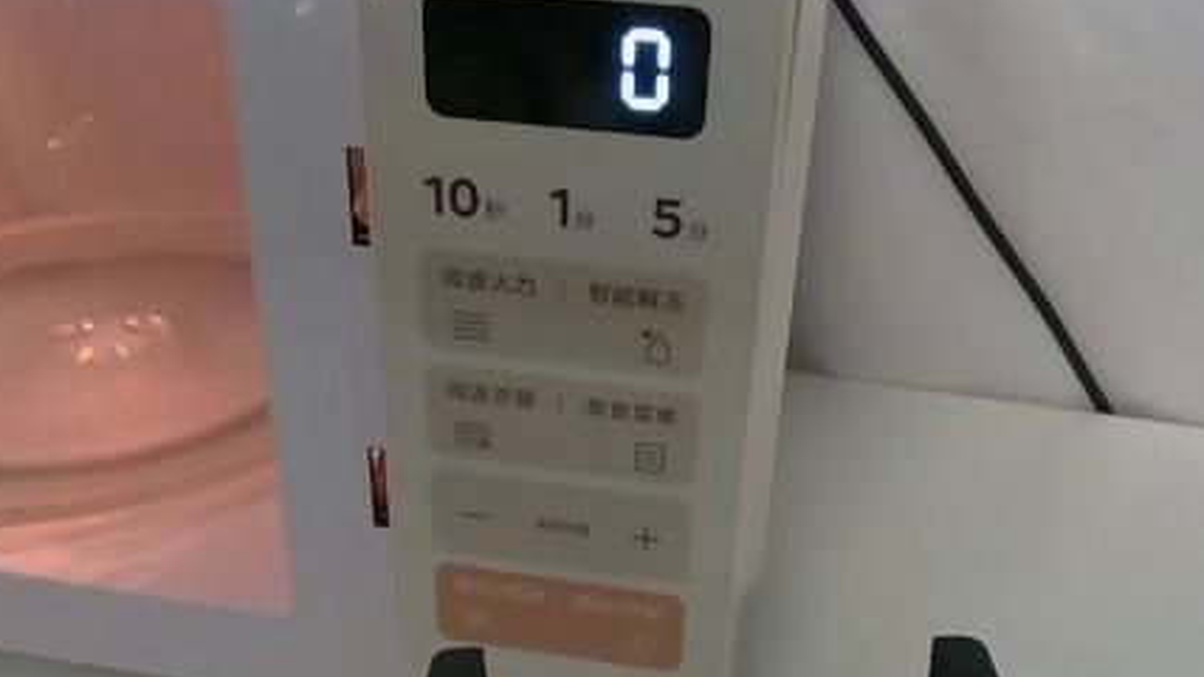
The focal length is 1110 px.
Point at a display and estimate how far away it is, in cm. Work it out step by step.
Pixel: (508, 60)
Edges: (423, 50), (707, 74)
Apparent span = sqrt((707 - 423)^2 + (74 - 50)^2) = 285 px
Real span: about 5.4 cm
Depth = focal length * real span / apparent span = 1110 * 5.4 / 285 = 21.0 cm
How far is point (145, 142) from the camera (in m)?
0.53
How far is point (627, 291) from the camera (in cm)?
22.6
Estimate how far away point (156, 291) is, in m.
0.48
